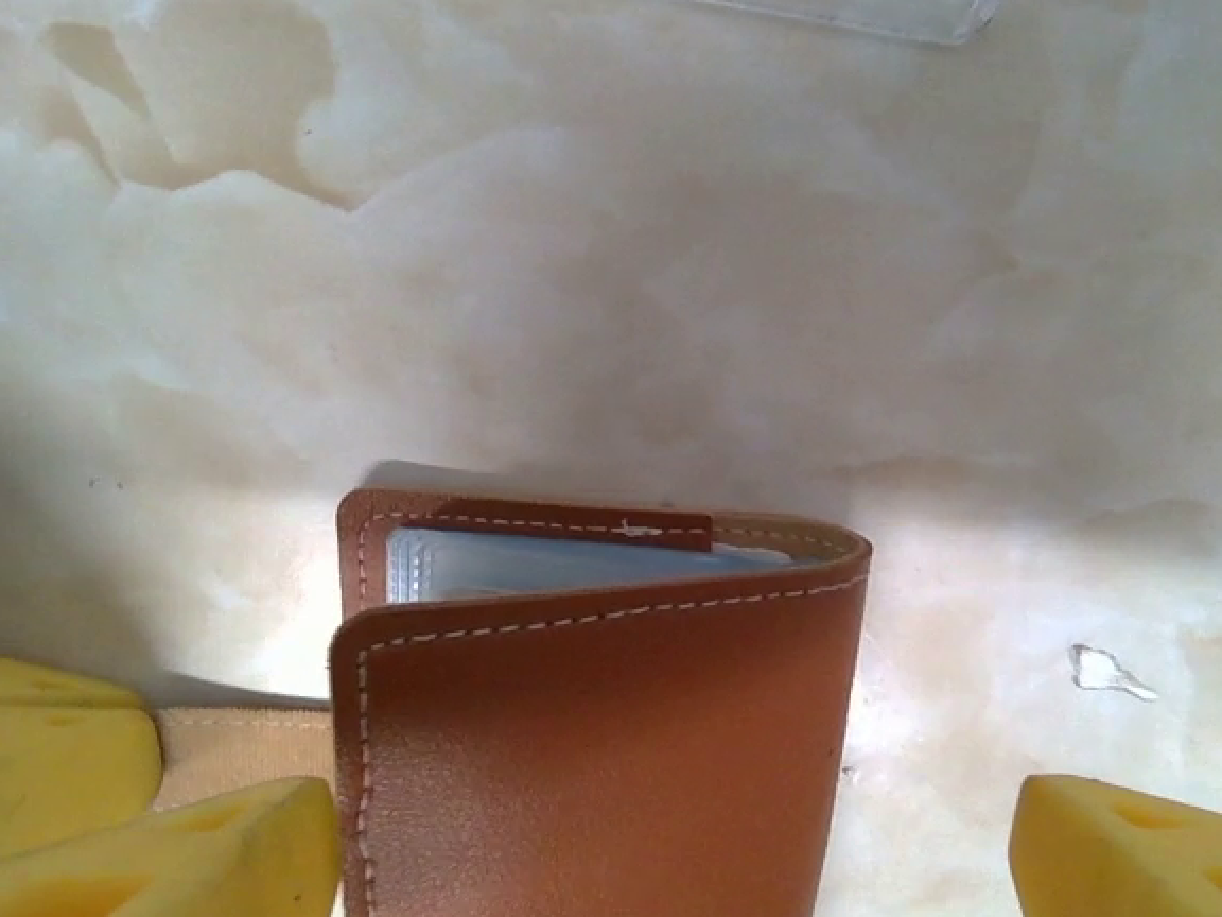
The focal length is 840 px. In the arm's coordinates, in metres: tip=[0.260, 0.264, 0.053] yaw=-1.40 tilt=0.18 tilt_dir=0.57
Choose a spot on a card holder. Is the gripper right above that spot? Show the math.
Card holder: pixel (612, 686)
Where the gripper would land: (684, 756)
Gap right in the image ≈ -0.008 m
Gap up in the image ≈ 0.012 m
Image right, in the arm's axes = (cos(yaw), sin(yaw)) = (cos(-1.40), sin(-1.40)) = (0.170, -0.985)
Image up, in the arm's axes = (-sin(yaw), cos(yaw)) = (0.985, 0.170)
Move = gap right · image right + gap up · image up = -0.008 · (0.170, -0.985) + 0.012 · (0.985, 0.170) = (0.010, 0.010) m
Target = tip + move = (0.260, 0.264) + (0.010, 0.010) = (0.270, 0.274) m
Distance to move = √(0.010² + 0.010²) = 0.014 m
Lined up (within 0.02 m)? 0.014 < 0.02, so yes
